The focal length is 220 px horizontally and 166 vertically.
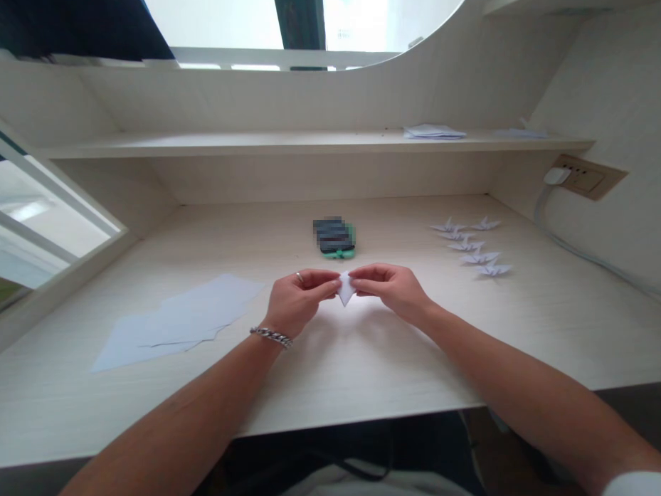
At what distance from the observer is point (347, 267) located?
439 millimetres

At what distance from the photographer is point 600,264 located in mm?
375

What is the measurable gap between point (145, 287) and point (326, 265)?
0.31 metres

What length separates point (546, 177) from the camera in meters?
0.46

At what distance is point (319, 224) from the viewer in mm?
551

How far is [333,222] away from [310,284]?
0.902 feet

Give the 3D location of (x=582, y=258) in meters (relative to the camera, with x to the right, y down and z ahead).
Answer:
(0.509, 0.029, 0.391)

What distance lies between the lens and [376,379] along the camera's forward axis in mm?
263

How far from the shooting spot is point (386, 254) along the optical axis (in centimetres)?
46.4

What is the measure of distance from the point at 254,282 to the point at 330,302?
15.1cm

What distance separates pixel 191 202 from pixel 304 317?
2.169 feet

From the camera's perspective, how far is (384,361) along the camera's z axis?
282mm

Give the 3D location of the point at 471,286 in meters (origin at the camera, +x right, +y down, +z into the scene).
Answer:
(0.254, 0.092, 0.374)

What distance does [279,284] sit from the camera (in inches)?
11.78

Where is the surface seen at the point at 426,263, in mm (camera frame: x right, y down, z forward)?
(193, 42, 430)

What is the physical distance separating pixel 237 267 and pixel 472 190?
0.78m

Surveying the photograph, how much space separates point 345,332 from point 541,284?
359 millimetres

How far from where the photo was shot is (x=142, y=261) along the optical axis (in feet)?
1.69
